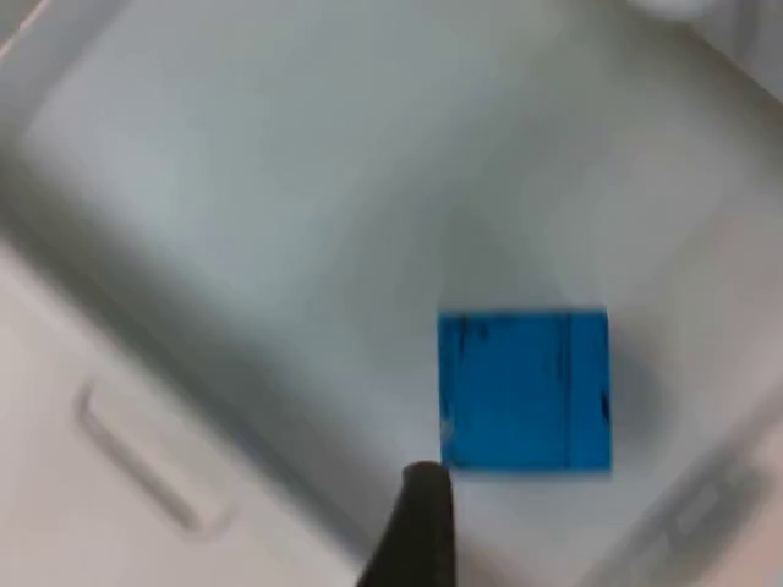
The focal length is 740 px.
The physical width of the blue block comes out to 5 cm.
